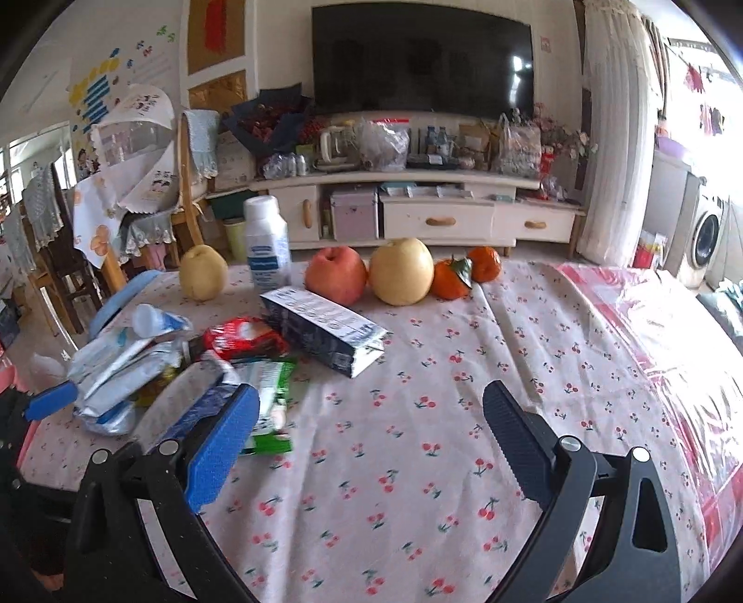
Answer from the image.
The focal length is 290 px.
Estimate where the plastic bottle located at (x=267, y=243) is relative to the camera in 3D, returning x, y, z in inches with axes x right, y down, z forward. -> (-5.0, -2.9, 12.4)
